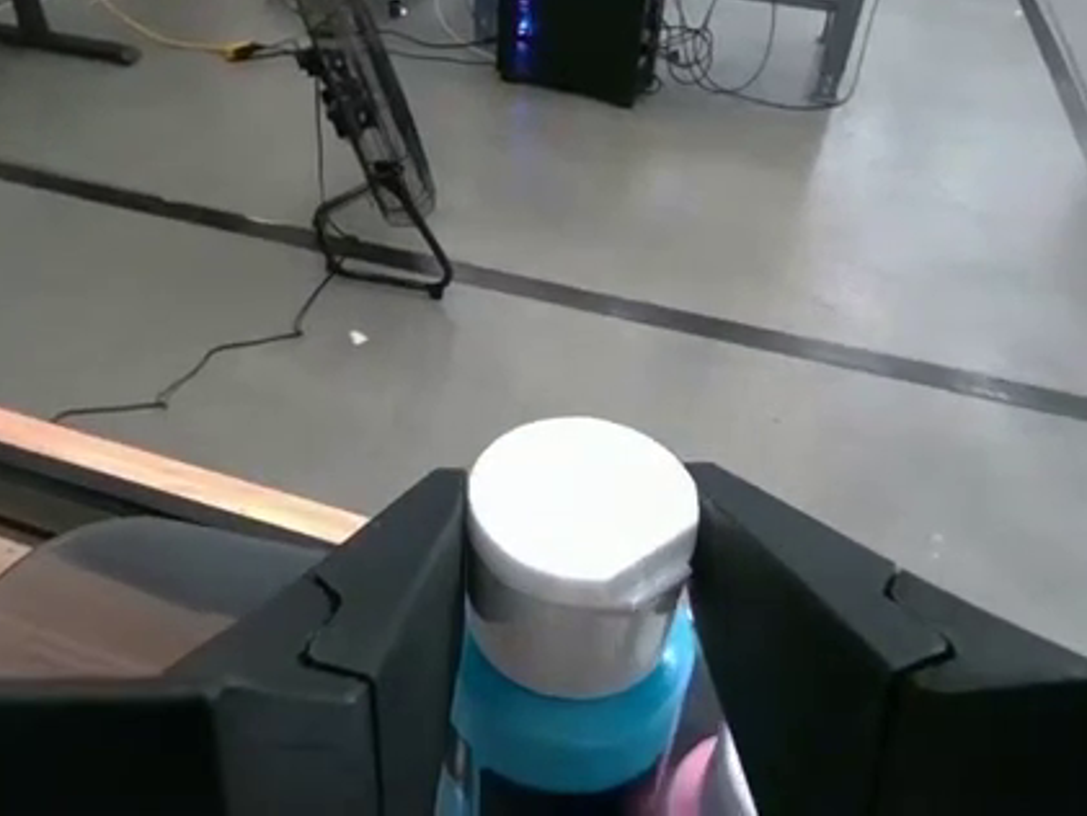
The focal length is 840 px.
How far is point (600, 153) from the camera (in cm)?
226.5
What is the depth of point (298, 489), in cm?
133.6
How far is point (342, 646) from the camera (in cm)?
6.1
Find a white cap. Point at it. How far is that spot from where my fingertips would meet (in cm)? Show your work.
Where the fingertips would meet: pixel (589, 494), depth ≈ 10.9 cm
White cap: pixel (579, 489), depth ≈ 9.8 cm
Ahead = object depth − fingertip depth = 9.8 − 10.9 = -1.1 cm
Right of the fingertips ≈ -0.2 cm
Down from the fingertips ≈ -0.2 cm
Total distance = √(ahead² + right² + down²) = √((-1.1)² + (-0.2)² + (-0.2)²) = 1.1 cm
